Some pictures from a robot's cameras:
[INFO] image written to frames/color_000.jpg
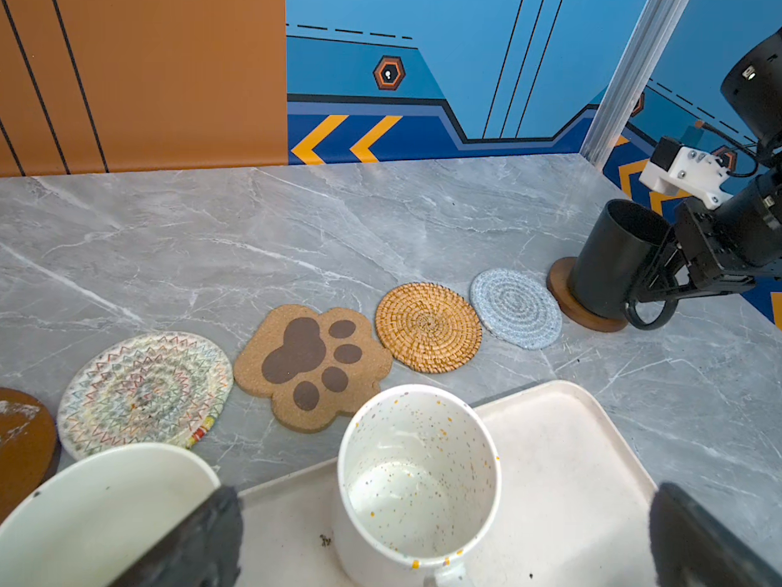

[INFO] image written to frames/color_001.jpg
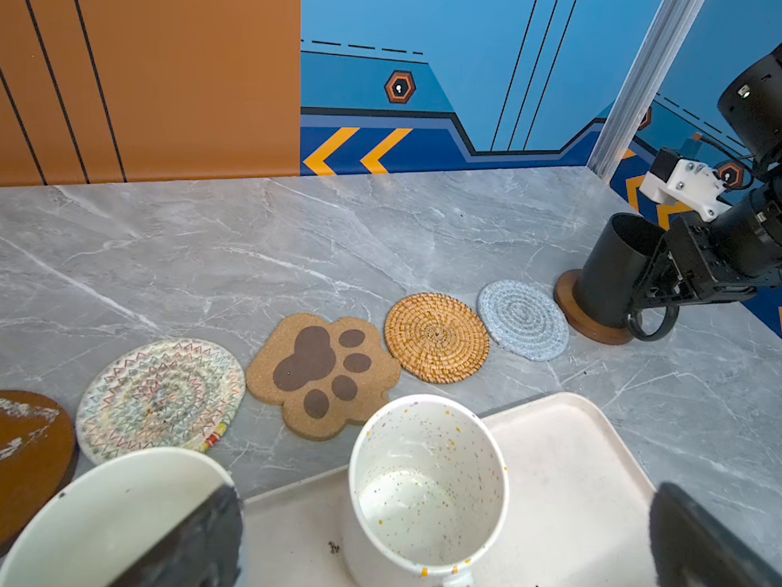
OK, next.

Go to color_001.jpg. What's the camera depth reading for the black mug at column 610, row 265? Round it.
approx. 45 centimetres
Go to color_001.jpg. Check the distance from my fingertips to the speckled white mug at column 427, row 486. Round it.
approx. 24 centimetres
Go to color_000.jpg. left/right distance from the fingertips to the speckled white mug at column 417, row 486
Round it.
left 2 centimetres
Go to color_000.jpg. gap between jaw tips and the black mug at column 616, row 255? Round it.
approx. 39 centimetres
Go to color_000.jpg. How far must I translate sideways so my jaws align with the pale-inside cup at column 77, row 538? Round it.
left 17 centimetres
